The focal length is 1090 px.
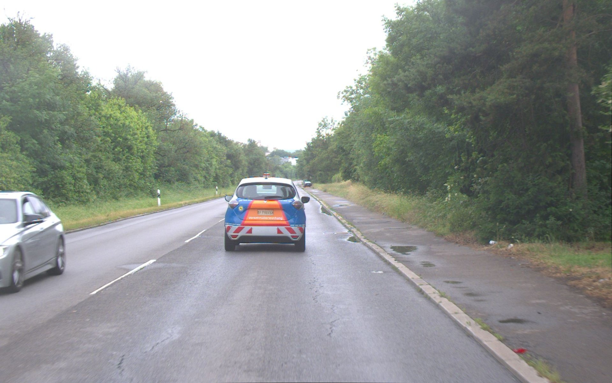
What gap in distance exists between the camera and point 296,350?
968 centimetres

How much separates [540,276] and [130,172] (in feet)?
167

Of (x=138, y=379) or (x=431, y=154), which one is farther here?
(x=431, y=154)

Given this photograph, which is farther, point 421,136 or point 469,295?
point 421,136

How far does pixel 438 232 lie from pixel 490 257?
8030 mm

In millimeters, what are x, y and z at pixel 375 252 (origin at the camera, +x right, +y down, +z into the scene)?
(1496, 1351, 22831)

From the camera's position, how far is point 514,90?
65.5ft

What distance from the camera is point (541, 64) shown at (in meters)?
20.1

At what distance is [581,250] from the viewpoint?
19.4 m

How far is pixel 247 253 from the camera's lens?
71.8 feet

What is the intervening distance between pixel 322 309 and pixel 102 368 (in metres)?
4.25

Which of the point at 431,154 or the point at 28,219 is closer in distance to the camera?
the point at 28,219

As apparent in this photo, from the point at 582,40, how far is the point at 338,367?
1259 centimetres

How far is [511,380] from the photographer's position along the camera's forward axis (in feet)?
27.1

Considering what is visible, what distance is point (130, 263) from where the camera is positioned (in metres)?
20.1

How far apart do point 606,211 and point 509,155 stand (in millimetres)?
2822

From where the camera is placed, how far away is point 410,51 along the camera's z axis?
34469 mm

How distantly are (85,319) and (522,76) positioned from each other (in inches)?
449

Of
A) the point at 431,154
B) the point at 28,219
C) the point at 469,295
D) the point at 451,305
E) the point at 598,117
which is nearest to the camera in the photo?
the point at 451,305

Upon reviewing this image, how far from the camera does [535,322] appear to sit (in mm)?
11107

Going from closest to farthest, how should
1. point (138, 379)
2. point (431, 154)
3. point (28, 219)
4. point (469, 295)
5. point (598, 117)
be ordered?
1. point (138, 379)
2. point (469, 295)
3. point (28, 219)
4. point (598, 117)
5. point (431, 154)

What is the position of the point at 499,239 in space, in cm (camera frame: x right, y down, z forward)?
(391, 103, 2181)

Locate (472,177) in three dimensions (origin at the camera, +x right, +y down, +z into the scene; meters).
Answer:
(4.05, -0.23, 26.31)
